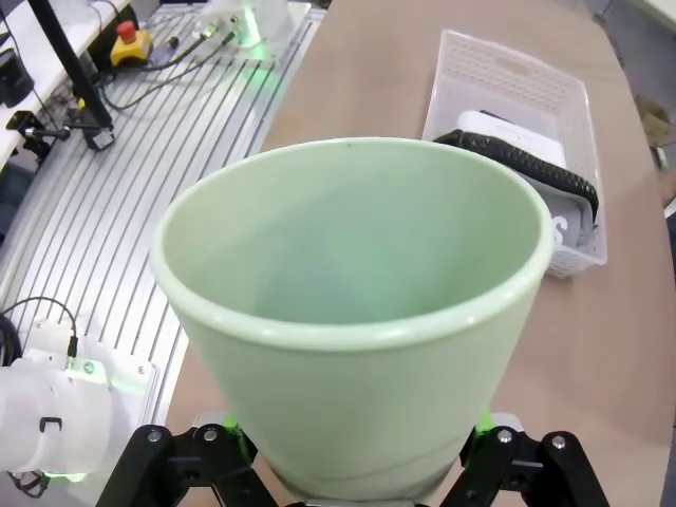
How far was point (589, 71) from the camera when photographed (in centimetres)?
54.0

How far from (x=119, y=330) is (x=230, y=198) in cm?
48.7

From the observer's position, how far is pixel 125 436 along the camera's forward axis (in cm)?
41.7

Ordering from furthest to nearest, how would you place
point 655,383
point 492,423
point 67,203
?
point 67,203, point 655,383, point 492,423

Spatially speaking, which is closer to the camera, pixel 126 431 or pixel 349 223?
pixel 349 223

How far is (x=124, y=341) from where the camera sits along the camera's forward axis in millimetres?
471

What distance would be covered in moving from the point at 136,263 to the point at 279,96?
38.4 centimetres

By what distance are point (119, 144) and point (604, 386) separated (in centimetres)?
82.4

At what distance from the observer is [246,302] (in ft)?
0.353

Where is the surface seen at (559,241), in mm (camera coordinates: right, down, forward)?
(230, -20, 353)

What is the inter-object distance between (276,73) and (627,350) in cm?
73.4

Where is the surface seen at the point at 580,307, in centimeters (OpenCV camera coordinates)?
(27.4, 5.3, 37.2)

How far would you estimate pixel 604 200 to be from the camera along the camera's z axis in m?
0.430

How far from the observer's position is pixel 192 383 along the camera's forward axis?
0.331 m

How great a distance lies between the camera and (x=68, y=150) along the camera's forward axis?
1.950 ft

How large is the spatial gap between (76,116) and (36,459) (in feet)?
1.750

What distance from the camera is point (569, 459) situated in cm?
7.7

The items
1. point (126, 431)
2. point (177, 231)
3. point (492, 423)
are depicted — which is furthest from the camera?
point (126, 431)

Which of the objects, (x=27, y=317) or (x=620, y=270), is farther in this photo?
(x=27, y=317)

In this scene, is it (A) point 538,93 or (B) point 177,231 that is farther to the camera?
(A) point 538,93

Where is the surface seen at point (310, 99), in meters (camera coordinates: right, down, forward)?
(-0.037, -0.207, 0.463)

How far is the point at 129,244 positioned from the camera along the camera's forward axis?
528mm

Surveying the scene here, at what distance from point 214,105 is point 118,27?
1.018 ft
